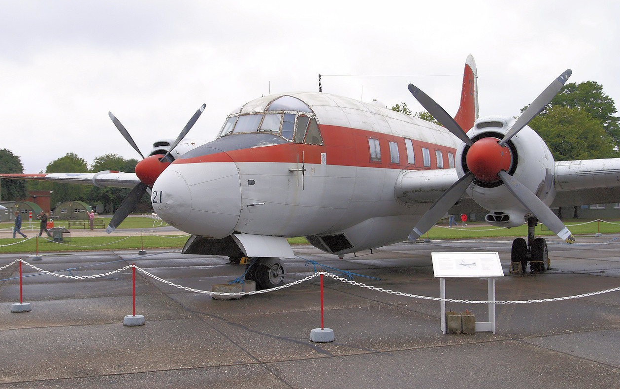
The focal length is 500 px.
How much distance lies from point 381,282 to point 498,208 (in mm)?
3120

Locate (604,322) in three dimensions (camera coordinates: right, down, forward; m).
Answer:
(4.40, 1.91, 7.44)

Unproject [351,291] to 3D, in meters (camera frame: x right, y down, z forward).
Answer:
(0.87, 2.05, 10.49)

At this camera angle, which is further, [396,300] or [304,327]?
[396,300]

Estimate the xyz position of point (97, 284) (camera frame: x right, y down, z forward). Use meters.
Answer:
(-5.02, 2.13, 11.70)

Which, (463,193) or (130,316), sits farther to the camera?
(463,193)

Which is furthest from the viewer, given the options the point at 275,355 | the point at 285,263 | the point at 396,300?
the point at 285,263

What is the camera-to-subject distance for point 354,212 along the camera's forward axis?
1140 centimetres

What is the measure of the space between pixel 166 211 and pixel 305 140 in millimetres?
3241

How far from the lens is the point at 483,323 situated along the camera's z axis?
6.92 m

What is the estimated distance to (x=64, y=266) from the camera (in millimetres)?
15394

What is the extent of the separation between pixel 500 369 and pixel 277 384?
2372 mm

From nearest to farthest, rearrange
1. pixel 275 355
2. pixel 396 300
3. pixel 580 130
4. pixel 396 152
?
pixel 275 355, pixel 396 300, pixel 396 152, pixel 580 130

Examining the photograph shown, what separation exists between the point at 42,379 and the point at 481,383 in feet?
14.4

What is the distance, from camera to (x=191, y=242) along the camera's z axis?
1065 cm

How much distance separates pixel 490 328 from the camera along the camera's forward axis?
6.90 m

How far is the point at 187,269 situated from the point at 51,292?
14.9 feet

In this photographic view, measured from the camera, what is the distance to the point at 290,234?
10272 millimetres

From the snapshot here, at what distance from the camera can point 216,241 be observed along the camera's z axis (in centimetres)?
1080

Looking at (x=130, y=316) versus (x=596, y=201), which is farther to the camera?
(x=596, y=201)

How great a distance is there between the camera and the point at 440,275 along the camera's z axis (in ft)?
21.4

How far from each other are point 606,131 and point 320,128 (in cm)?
6252

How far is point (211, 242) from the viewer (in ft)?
35.1
